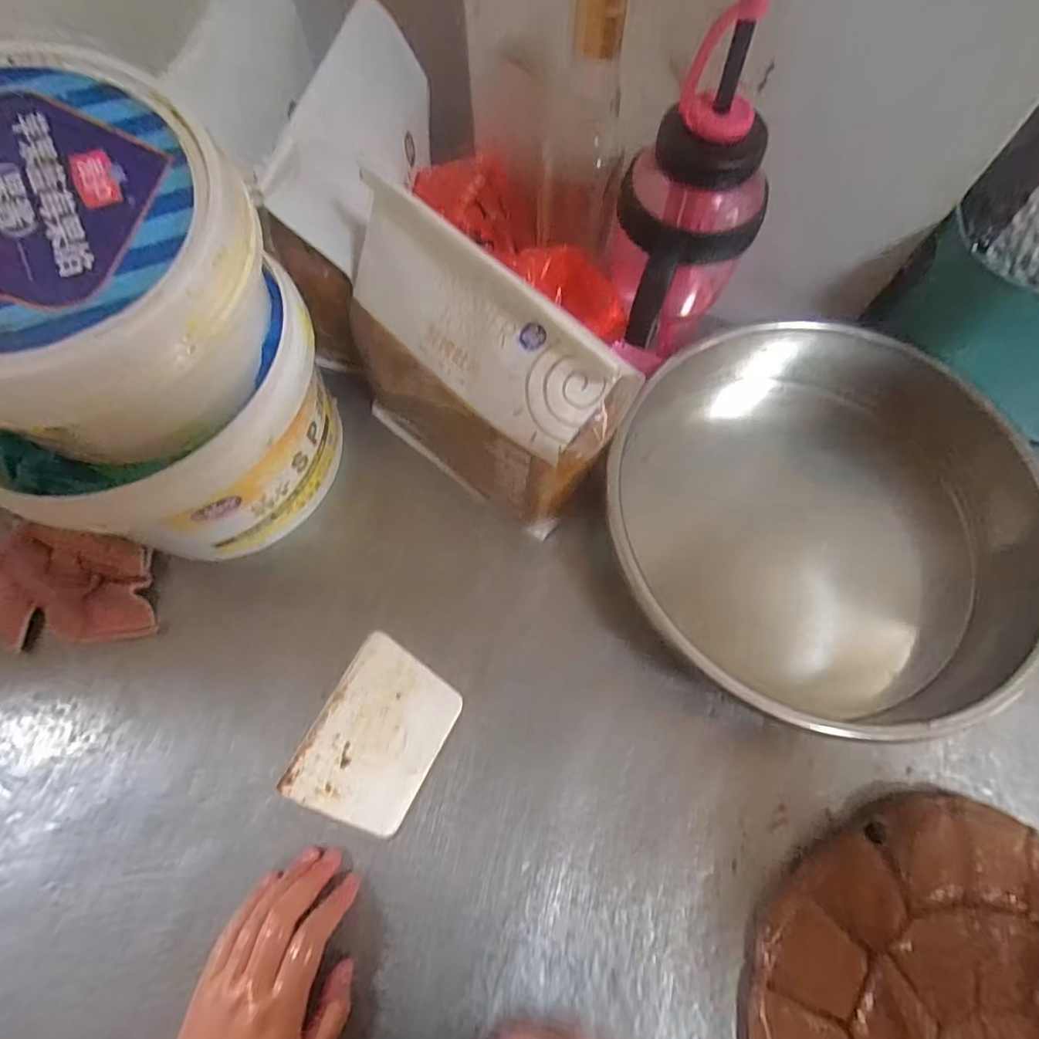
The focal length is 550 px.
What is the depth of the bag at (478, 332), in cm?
41.4
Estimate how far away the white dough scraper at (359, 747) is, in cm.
41.5
